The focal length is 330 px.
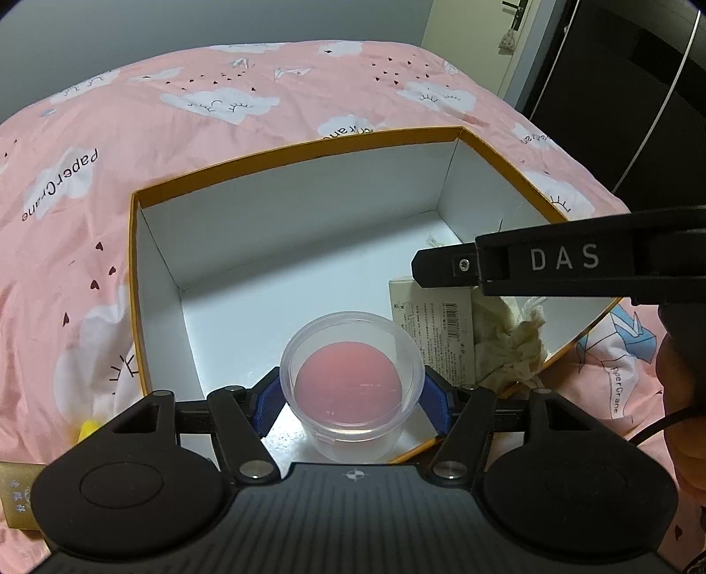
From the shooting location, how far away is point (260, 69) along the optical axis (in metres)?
0.70

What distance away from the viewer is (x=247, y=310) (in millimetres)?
273

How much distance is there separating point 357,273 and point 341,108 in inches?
18.41

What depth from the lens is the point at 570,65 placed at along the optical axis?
125.0cm

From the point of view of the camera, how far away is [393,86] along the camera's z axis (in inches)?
29.04

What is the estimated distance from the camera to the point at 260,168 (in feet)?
0.74

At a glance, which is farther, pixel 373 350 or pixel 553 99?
pixel 553 99

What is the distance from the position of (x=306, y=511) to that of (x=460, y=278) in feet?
0.33

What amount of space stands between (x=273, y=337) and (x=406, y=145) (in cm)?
20.4

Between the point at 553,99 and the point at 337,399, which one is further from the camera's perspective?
the point at 553,99

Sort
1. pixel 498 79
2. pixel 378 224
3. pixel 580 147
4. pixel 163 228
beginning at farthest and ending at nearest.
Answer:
pixel 498 79, pixel 580 147, pixel 378 224, pixel 163 228

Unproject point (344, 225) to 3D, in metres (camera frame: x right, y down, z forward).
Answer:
(-0.010, -0.069, 0.321)

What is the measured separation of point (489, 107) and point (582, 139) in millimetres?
1248

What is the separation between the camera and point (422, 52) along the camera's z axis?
856 millimetres

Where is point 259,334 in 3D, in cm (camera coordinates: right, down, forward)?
(-7.9, 3.2, 26.4)

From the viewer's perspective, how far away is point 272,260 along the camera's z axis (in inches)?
12.01

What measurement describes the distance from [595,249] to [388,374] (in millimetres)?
88

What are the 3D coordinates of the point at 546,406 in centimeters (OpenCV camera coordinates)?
(5.6, 3.3, 8.1)

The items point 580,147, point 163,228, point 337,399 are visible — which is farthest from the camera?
point 580,147

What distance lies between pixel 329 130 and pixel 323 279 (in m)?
0.37

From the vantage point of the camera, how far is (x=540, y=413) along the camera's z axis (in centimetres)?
7.6

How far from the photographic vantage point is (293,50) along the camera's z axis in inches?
32.93

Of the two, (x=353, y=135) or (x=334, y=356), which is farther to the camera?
(x=353, y=135)
